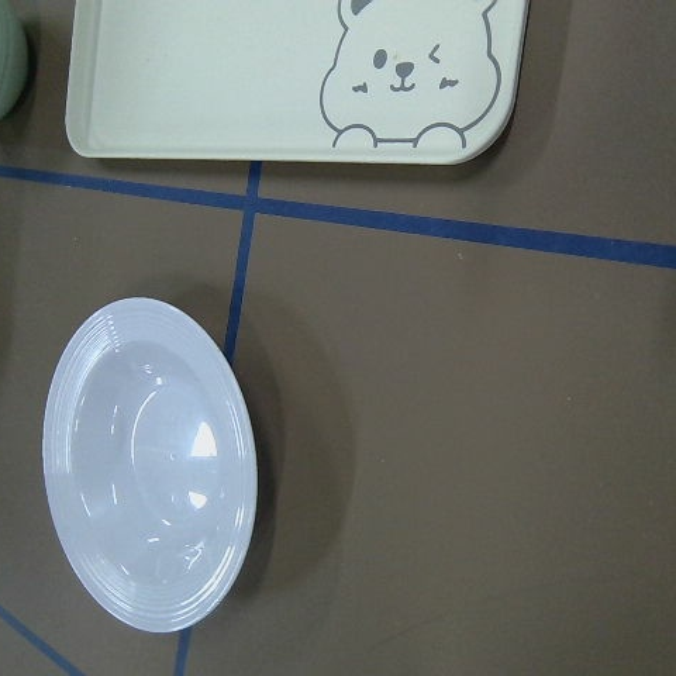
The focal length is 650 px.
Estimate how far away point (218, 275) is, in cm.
44.2
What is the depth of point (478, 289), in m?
0.339
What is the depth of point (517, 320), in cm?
32.7
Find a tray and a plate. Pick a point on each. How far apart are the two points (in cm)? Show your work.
Tray: pixel (216, 71), depth ≈ 43.9 cm
Plate: pixel (147, 465), depth ≈ 47.0 cm
Difference in the image plane ≈ 27.9 cm
Depth difference = 47.0 - 43.9 = 3.1 cm
Total distance = √(difference in the image plane² + depth difference²) = √(27.9² + 3.1²) = 28.1 cm
